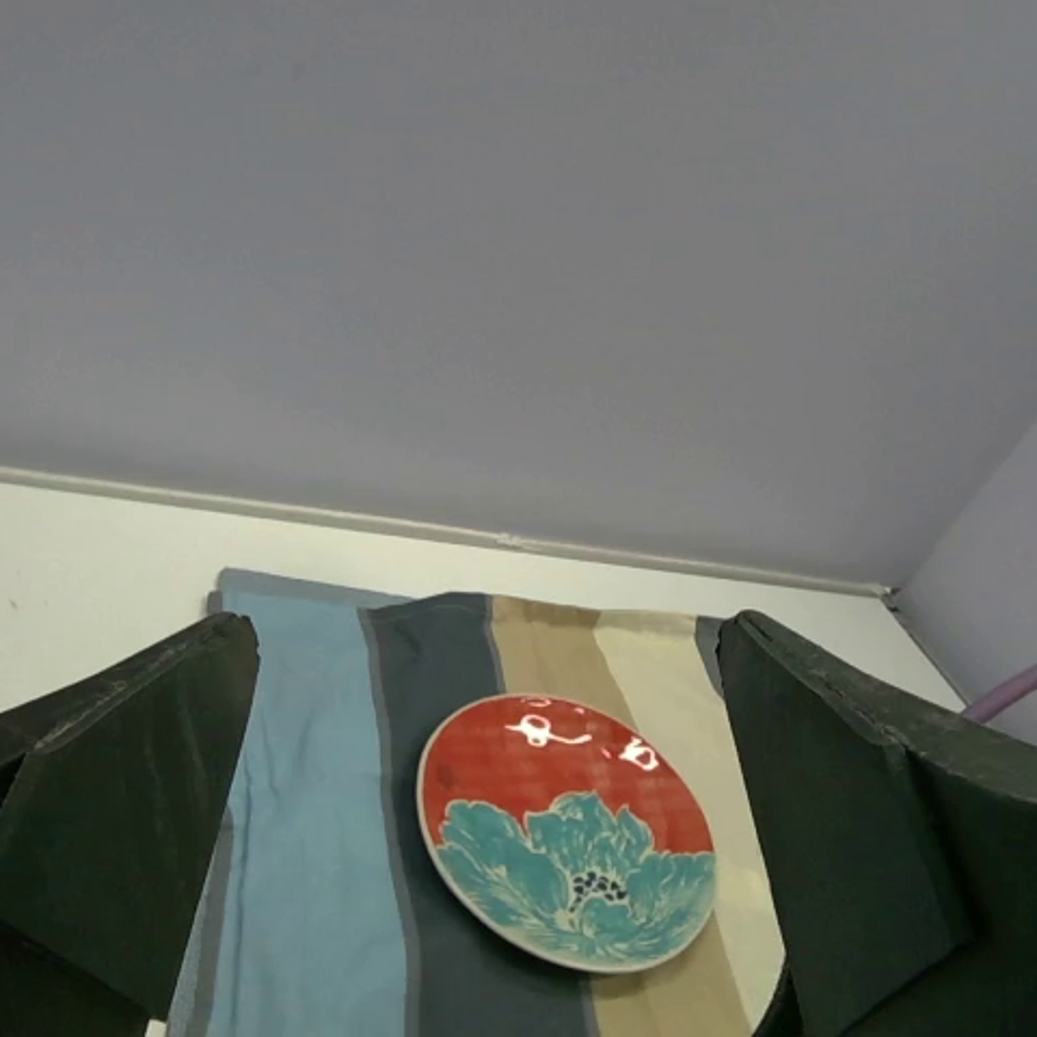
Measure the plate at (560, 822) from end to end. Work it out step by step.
Actual size ≈ 21.3 cm
Opposite edges: (449, 716), (682, 948)
Apparent size = √((682 − 449)² + (948 − 716)²) = 329 px
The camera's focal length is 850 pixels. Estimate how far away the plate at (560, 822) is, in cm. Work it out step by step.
Distance from the camera = focal length × actual size ÷ apparent size = 850 × 21.3 ÷ 329 = 55.0 cm
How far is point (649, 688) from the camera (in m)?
0.73
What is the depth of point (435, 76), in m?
0.59
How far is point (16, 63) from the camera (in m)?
0.53
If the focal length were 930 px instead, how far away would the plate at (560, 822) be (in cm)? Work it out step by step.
Distance from the camera = focal length × actual size ÷ apparent size = 930 × 21.3 ÷ 329 = 60.2 cm
